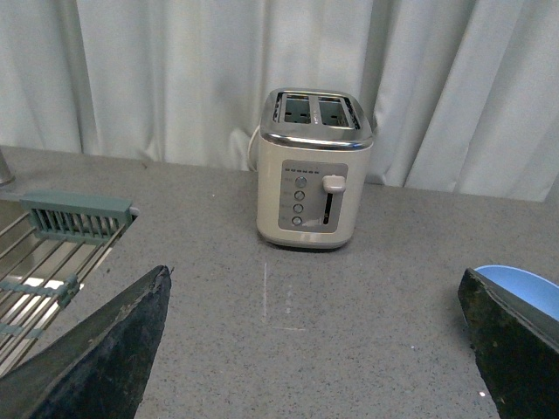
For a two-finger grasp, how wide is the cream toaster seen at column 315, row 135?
14.5 centimetres

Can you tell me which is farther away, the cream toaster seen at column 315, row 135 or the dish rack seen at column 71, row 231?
the dish rack

